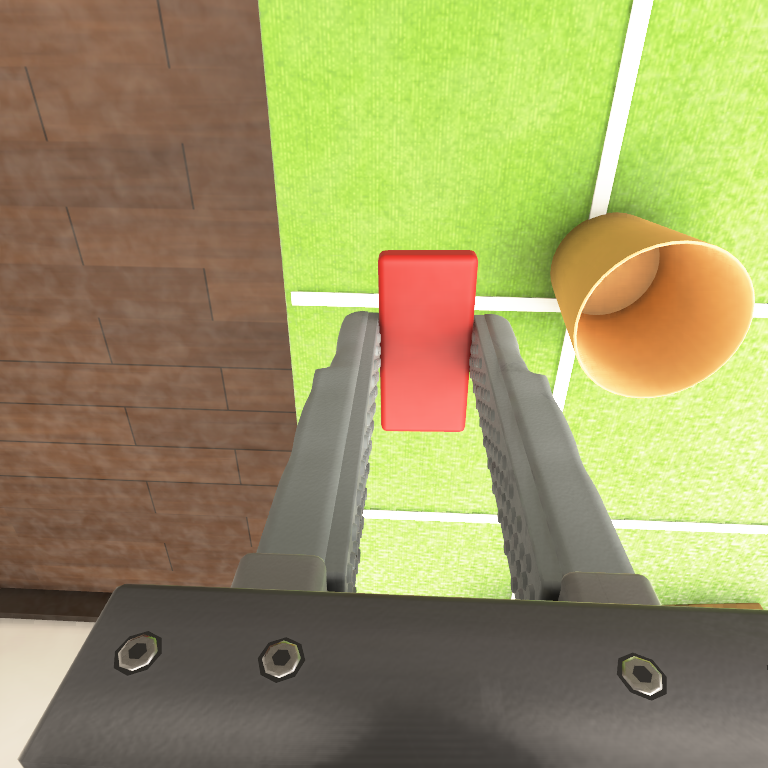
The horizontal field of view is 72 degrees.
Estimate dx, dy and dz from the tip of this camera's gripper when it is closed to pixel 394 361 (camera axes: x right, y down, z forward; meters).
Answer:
(-0.010, 0.008, -0.005)

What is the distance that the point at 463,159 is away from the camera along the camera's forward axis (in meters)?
0.315

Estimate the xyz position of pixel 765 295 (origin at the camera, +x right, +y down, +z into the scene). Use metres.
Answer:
(0.252, -0.058, 0.349)

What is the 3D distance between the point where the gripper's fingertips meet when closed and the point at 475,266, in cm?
3.0

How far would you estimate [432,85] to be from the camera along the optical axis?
296 millimetres

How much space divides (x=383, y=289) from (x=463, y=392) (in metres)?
0.042

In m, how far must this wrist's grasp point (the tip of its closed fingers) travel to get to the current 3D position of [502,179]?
0.196

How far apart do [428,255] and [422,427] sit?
0.057m

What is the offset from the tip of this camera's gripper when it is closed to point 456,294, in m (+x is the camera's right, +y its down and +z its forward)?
(0.008, -0.011, -0.017)

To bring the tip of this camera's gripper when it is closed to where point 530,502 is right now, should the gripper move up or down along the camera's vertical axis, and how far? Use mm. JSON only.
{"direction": "down", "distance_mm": 35}

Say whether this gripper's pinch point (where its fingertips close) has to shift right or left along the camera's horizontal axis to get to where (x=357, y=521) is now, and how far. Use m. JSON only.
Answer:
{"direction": "left", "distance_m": 0.018}

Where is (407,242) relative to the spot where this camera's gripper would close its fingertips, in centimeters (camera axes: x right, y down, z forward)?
(0.2, -7.7, 17.5)

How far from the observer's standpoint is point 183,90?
3.094ft

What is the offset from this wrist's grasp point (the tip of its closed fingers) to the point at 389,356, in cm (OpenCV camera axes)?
(-1.1, 0.6, -0.6)

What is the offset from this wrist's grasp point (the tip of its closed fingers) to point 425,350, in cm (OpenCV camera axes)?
(0.0, 0.5, -0.7)

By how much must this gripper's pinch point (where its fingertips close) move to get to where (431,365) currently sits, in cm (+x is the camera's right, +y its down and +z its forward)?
(0.2, 0.9, -0.5)

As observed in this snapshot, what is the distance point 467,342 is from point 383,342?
25mm

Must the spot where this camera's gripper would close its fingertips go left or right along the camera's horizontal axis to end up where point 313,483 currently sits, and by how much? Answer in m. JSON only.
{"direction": "left", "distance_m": 0.025}

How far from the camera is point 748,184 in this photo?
0.315 metres

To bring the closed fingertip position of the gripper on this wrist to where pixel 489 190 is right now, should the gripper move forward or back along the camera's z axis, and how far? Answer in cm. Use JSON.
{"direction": "forward", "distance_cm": 15.6}
